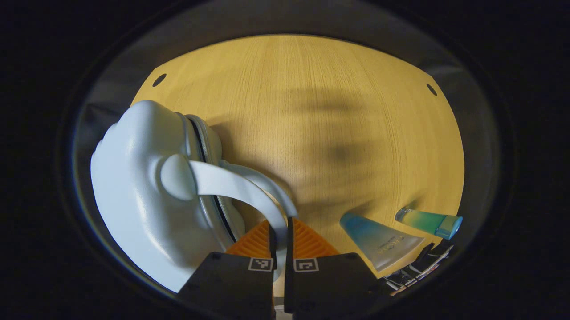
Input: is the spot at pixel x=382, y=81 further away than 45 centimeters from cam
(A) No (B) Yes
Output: A
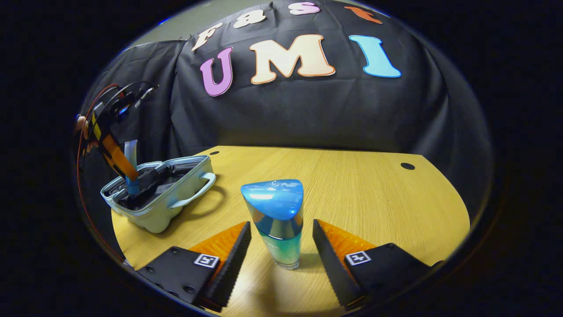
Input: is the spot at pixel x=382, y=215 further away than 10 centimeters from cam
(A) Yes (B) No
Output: A
